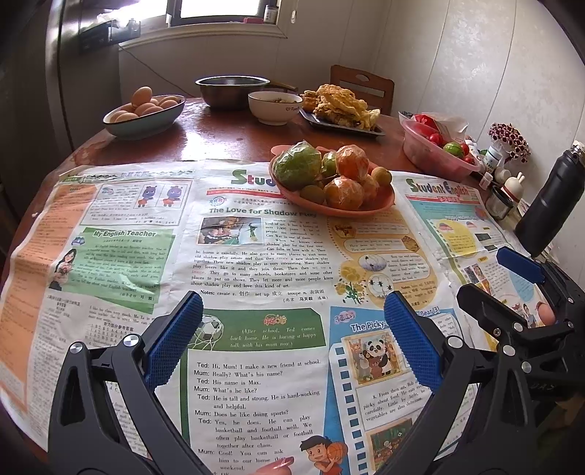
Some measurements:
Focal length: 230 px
**Question:** Let's figure out how wide the item @ column 297, row 166 is. Report lengths in centimetres.
**Answer:** 5.2 cm.

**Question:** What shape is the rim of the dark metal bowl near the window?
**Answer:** Round.

**Question:** From the camera, how far is the item @ column 297, row 166, in centimetres?
**Answer:** 21.7 cm.

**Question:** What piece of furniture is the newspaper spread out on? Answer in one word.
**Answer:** Table

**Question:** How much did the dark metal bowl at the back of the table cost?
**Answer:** Can't tell from the photo.

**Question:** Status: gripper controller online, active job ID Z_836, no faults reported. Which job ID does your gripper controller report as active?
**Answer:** Z_836

